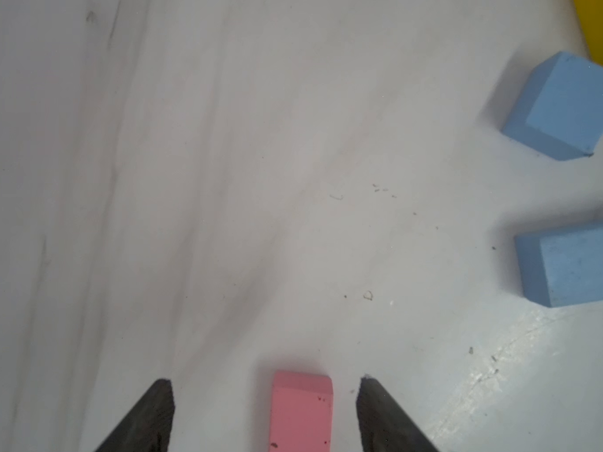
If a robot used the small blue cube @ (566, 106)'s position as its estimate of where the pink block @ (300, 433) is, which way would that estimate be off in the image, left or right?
right
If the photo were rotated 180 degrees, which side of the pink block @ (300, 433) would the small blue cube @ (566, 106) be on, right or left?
left
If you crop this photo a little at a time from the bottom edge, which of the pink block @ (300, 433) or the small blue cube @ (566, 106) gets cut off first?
the pink block
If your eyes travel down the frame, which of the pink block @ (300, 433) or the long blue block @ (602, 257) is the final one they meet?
the pink block
